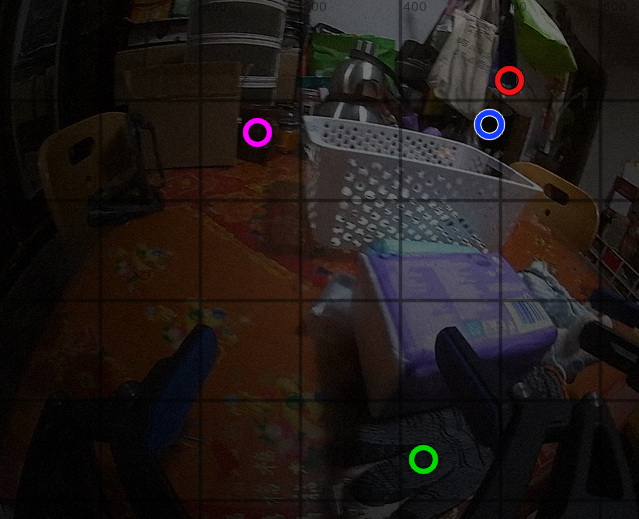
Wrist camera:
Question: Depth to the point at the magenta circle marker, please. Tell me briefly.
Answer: Depth: 527 mm.

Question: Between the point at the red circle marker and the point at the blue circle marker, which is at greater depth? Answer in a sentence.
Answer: The point at the blue circle marker is farther.

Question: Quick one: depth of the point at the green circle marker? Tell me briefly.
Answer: 132 mm or so.

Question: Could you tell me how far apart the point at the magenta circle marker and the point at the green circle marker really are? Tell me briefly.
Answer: Estimated: 568 mm.

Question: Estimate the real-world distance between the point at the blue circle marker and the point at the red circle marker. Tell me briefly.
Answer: ~278 mm

